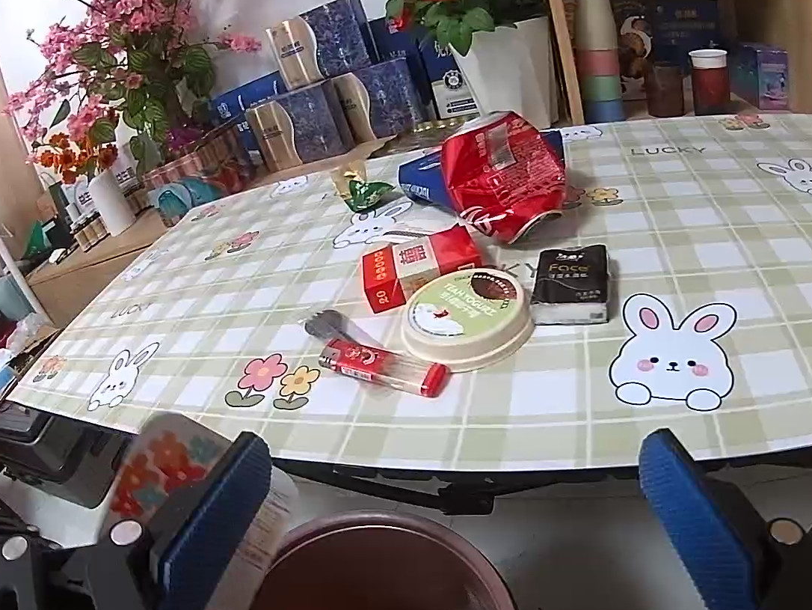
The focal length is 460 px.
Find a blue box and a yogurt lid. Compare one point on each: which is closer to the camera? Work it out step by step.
Blue box: at (686, 22), depth: about 71.7 cm
Yogurt lid: at (466, 319), depth: about 28.3 cm
Comparison: 28.3 < 71.7
Closer to the camera: yogurt lid
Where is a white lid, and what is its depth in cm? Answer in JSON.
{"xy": [707, 56], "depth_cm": 57.3}
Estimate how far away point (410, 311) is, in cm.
30.6
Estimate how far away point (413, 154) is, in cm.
66.4
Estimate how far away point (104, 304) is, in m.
0.548
